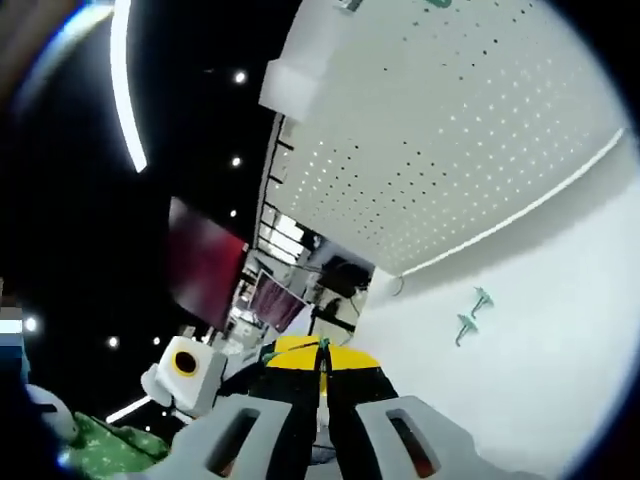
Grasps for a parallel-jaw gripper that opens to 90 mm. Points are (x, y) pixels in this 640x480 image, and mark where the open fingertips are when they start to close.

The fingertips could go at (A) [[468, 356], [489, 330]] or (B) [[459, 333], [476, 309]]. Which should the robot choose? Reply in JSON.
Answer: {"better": "B", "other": "misses"}

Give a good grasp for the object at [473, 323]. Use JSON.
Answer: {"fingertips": [[461, 331], [474, 312]]}

